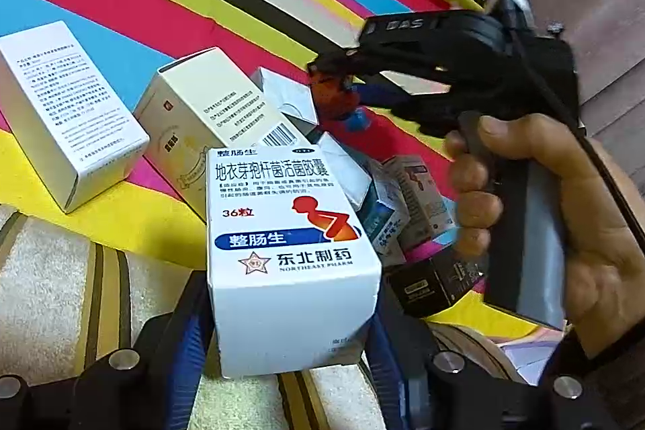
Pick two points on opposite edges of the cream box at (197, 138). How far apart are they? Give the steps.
Actual span: about 6.9 cm
Opposite edges: (160, 173), (256, 85)
Span in the image = sqrt((256 - 160)^2 + (173 - 85)^2) = 130 px
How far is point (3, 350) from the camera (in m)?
0.079
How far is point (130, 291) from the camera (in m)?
0.131
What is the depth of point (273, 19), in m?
0.385
